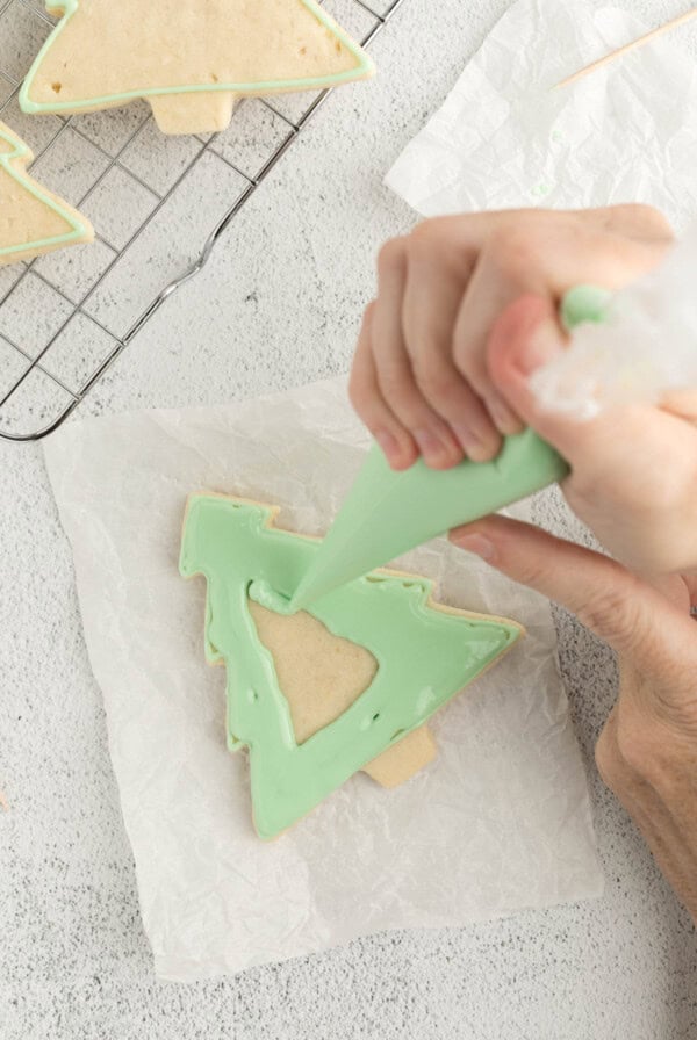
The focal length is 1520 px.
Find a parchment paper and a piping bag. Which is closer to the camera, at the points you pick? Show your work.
Parchment paper: at (175, 712), depth: about 44.4 cm
Piping bag: at (435, 492), depth: about 32.8 cm
Comparison: 32.8 < 44.4
Closer: piping bag
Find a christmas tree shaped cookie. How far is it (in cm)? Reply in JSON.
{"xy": [324, 659], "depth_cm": 43.9}
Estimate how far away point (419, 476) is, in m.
0.329
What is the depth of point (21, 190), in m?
0.428
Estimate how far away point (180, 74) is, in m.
0.423
